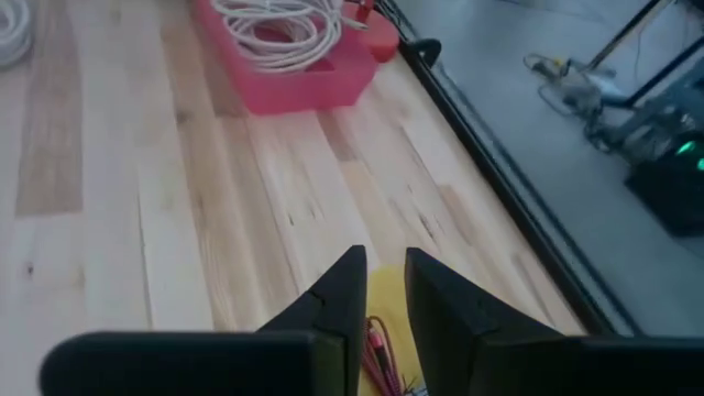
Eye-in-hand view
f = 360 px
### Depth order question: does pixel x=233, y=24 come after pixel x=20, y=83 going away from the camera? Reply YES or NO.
YES

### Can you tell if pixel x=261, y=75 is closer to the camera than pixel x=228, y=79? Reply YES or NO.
YES

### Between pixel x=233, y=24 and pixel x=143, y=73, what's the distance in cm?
13.8 centimeters

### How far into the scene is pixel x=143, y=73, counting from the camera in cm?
42.3 centimeters

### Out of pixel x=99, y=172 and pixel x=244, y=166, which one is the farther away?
pixel x=244, y=166

